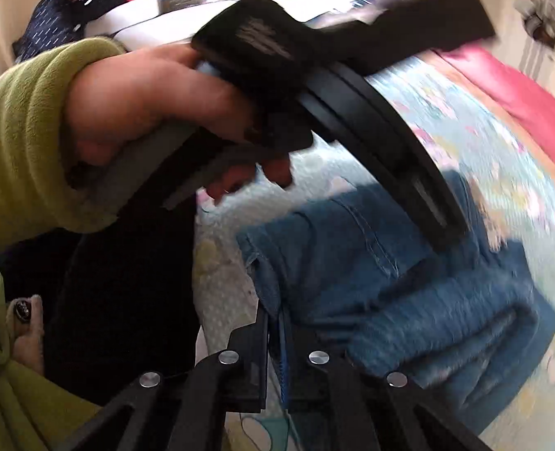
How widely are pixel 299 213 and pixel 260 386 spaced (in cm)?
10.4

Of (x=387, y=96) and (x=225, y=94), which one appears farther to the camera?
(x=387, y=96)

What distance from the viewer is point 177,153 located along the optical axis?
101 millimetres

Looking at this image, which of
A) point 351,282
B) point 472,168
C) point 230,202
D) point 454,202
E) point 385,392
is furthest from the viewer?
point 472,168

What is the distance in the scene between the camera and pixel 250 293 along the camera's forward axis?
167mm

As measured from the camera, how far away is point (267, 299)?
12.0cm

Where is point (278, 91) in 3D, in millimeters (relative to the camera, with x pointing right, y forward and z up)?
(0, 67, 40)

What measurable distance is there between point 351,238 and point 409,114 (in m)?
0.287

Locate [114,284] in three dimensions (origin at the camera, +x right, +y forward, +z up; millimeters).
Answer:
(-136, 174, -47)

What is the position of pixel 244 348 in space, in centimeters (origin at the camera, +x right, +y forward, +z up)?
(-1.2, 8.7, -4.6)

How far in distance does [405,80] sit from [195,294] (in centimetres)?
50.9

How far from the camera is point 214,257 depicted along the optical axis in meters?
0.191

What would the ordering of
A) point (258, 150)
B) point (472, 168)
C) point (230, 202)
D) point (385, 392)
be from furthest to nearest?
point (472, 168) > point (230, 202) > point (258, 150) > point (385, 392)

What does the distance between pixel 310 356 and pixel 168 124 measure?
105mm

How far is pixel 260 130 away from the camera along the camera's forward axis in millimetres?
80

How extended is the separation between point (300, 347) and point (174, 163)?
0.304ft

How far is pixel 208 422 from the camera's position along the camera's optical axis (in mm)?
48

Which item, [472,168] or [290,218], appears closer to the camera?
[290,218]

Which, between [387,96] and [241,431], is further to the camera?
[387,96]

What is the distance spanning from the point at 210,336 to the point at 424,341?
142 mm

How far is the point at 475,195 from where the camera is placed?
0.534 ft

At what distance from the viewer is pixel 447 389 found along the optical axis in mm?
97

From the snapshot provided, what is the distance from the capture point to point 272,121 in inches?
3.12
